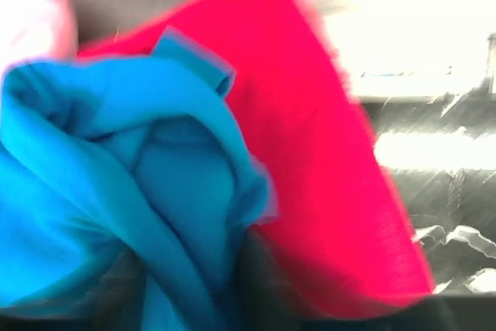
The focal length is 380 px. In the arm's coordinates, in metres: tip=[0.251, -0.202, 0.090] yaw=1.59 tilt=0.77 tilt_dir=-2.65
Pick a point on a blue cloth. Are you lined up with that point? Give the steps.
Blue cloth: at (113, 155)
Where the gripper would land, going straight down: (195, 233)
Gap right in the image ≈ -0.023 m
Gap up in the image ≈ 0.032 m
Image right, in the arm's axes = (cos(yaw), sin(yaw)) = (cos(1.59), sin(1.59)) = (-0.019, 1.000)
Image up, in the arm's axes = (-sin(yaw), cos(yaw)) = (-1.000, -0.019)
Move = gap right × image right + gap up × image up = -0.023 × (-0.019, 1.000) + 0.032 × (-1.000, -0.019) = (-0.032, -0.024) m
Target = tip + move = (0.251, -0.202) + (-0.032, -0.024) = (0.219, -0.226) m
Length of the move = √((-0.032)² + (-0.024)²) = 0.040 m
Lined up (within 0.02 m)? 0.040 ≥ 0.02, so no
